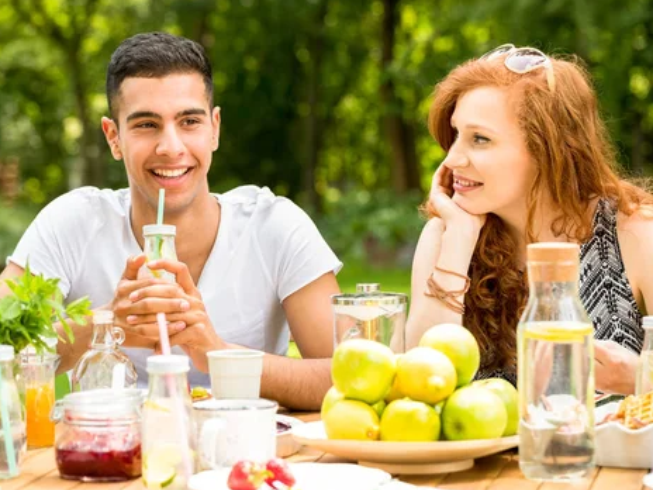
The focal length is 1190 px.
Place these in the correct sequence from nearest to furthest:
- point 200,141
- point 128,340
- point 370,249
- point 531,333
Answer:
point 531,333, point 128,340, point 200,141, point 370,249

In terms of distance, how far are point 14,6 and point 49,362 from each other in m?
14.7

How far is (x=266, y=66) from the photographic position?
57.3 feet

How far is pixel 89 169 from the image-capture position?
1604 centimetres

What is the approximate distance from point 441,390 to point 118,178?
49.0 ft

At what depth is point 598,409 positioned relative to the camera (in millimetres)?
2404

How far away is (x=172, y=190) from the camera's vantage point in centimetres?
333

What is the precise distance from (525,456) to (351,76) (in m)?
16.4

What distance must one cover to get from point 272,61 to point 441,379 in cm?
1561

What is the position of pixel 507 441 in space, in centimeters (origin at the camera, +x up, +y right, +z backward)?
(-35, 33, -214)

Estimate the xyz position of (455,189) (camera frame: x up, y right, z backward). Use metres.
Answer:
(0.15, 0.34, -3.16)

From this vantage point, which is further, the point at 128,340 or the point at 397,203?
the point at 397,203

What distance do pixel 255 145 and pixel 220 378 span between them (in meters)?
15.2

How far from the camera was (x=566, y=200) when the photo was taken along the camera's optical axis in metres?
3.13

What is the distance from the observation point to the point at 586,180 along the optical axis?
3171 mm

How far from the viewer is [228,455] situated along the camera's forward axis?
82.3 inches

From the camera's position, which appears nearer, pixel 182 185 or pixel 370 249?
pixel 182 185

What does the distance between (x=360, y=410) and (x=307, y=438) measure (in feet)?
0.39

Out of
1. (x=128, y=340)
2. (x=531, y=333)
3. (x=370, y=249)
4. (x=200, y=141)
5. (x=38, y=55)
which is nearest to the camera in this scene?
(x=531, y=333)

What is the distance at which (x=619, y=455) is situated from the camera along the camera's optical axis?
7.06ft

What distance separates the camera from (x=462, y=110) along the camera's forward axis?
10.2ft

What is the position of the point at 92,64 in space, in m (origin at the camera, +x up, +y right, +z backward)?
(2.72, -3.53, -17.88)

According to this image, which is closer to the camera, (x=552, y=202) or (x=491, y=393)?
(x=491, y=393)
